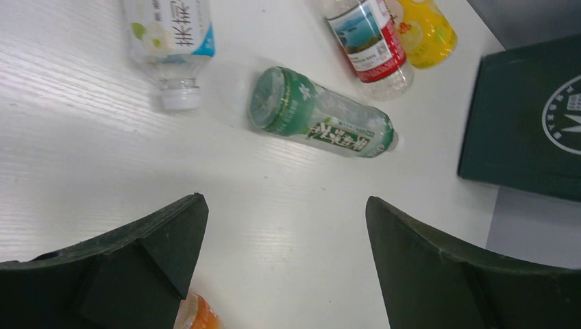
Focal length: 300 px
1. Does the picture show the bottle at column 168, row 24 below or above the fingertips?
above
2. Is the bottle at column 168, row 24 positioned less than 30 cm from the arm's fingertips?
yep
